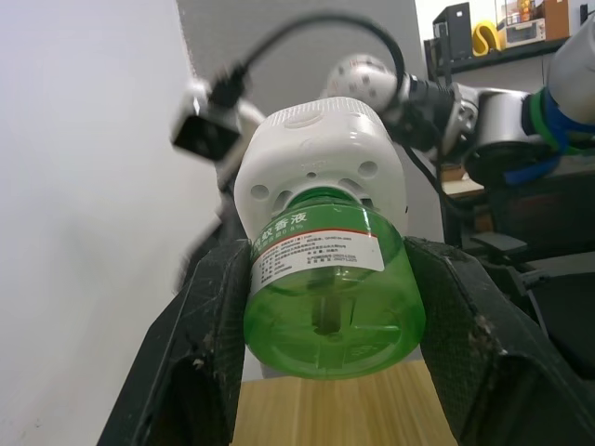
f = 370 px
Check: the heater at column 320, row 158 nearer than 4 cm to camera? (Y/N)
N

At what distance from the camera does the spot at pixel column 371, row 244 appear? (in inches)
3.0 in

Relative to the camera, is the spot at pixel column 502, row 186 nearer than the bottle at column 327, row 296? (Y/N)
N

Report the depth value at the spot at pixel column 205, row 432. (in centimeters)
6.3 cm

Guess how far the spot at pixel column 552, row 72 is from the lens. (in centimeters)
25.8 cm

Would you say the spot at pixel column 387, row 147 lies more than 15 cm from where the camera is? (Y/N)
N

